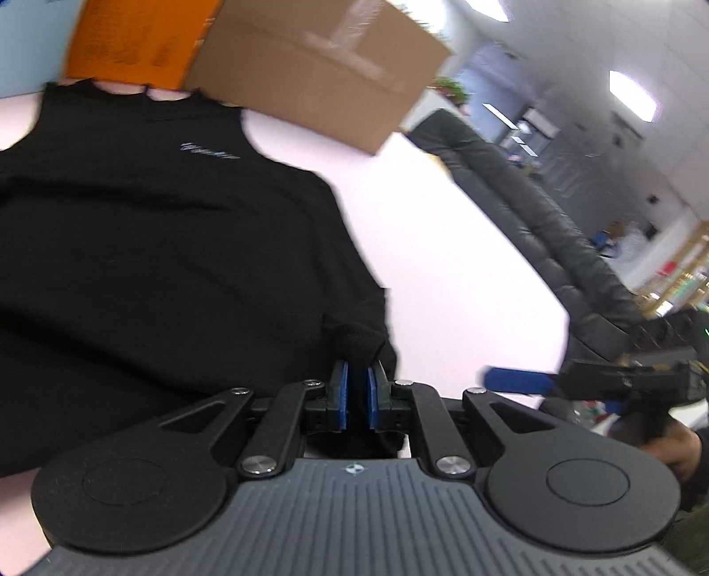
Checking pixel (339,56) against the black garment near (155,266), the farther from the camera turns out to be pixel (339,56).
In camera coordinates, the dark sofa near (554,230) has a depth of 145.9 centimeters.
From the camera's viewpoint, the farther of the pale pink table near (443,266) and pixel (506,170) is pixel (506,170).
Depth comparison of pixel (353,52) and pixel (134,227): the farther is pixel (353,52).
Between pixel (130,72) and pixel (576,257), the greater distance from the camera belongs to pixel (576,257).
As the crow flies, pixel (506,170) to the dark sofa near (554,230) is 40.1 centimeters.
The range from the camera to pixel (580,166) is 387.1 centimeters.
